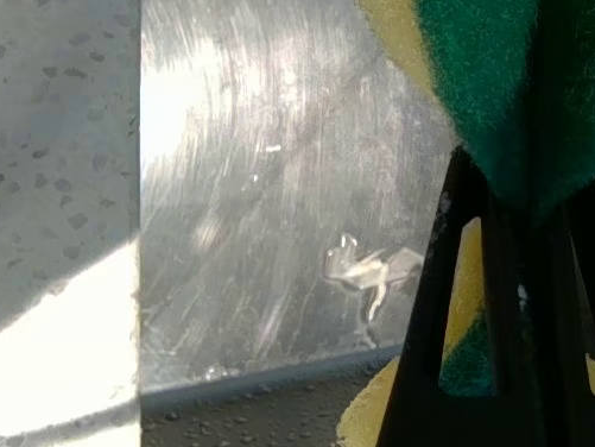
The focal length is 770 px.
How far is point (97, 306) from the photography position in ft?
0.618

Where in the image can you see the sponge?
(545,62)

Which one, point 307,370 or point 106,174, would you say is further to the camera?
point 307,370

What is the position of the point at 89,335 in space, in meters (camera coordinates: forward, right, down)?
(0.190, -0.046, 0.025)

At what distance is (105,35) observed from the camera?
172mm

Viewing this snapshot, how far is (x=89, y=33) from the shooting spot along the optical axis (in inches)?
6.71

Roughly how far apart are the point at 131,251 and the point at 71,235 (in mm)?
14

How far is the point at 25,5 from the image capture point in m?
0.164

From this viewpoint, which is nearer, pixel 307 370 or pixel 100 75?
pixel 100 75

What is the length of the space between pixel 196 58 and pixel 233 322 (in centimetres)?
14.7

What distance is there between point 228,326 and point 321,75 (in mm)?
150

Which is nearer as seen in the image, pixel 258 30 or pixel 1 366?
pixel 1 366

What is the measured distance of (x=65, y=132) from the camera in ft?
0.572

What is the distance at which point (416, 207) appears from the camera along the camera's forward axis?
48.7cm

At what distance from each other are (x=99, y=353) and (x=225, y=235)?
0.247 metres

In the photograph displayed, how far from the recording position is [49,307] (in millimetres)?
184

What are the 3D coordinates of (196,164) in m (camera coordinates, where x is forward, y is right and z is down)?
(0.423, -0.050, -0.031)

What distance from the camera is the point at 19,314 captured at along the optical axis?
182mm
